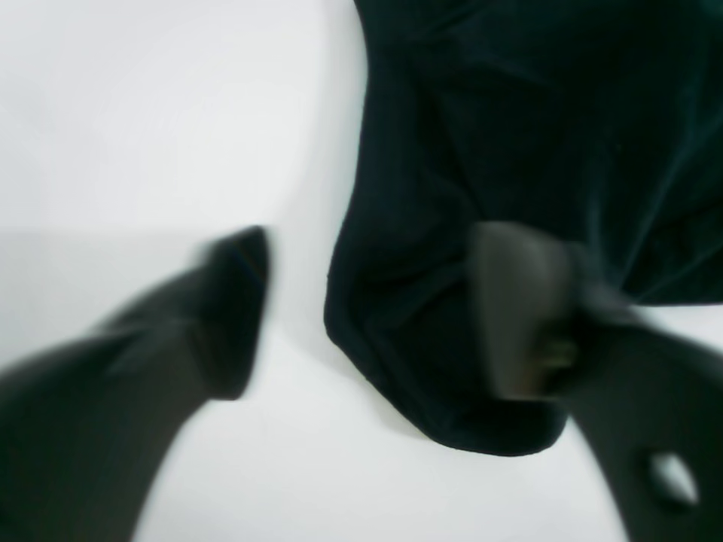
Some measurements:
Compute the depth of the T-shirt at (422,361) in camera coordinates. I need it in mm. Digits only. 181
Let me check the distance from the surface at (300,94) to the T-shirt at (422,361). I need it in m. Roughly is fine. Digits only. 0.13
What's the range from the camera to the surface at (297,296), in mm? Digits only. 196
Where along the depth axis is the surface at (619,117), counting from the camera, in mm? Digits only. 153
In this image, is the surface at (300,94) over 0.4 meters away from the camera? no
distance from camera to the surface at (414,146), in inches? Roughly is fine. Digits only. 7
